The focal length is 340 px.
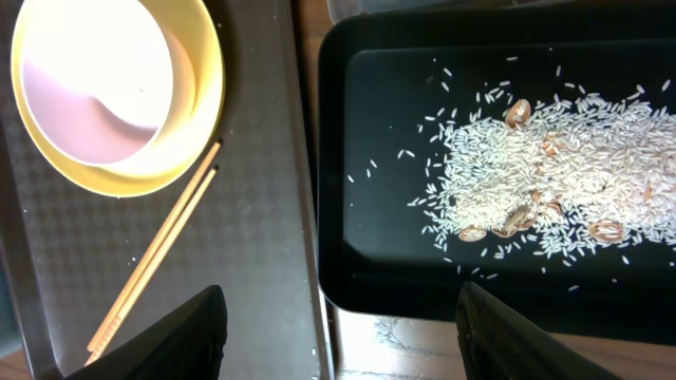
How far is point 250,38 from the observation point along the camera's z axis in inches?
9.96

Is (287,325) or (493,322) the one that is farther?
(287,325)

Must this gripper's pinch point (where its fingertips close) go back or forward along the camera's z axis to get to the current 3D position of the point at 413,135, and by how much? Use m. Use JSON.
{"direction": "forward", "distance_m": 0.146}

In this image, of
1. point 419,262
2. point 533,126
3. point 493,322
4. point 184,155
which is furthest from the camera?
point 184,155

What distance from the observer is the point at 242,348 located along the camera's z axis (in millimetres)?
293

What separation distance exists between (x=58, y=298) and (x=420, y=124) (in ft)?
1.20

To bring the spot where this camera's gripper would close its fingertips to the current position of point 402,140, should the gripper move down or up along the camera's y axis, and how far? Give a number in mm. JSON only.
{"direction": "up", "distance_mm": 68}

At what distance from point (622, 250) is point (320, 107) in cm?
22.2

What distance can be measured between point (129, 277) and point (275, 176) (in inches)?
6.65

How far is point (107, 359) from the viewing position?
2.46 inches

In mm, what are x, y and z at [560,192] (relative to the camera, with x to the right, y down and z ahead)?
(150, 3, 226)

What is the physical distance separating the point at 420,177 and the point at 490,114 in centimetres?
6.2

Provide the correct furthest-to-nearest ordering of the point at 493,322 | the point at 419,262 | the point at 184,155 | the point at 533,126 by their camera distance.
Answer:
the point at 184,155, the point at 419,262, the point at 533,126, the point at 493,322

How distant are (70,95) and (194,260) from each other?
0.523 feet

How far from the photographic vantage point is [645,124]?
0.696ft

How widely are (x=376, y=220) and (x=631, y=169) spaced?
0.17 meters

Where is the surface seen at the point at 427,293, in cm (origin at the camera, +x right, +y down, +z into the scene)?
(6.7, 7.6, 24.7)

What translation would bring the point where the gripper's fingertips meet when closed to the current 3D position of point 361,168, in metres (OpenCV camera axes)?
(0.020, -0.050, 0.157)

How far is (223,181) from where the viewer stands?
274 millimetres

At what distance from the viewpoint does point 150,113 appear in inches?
10.88

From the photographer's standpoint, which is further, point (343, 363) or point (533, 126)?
point (343, 363)

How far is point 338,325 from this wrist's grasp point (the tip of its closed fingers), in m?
0.20

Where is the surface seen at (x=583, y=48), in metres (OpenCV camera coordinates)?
(0.156, -0.088, 0.213)

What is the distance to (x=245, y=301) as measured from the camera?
286mm

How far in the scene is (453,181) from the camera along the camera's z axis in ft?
0.78

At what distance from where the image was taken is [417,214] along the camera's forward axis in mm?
248
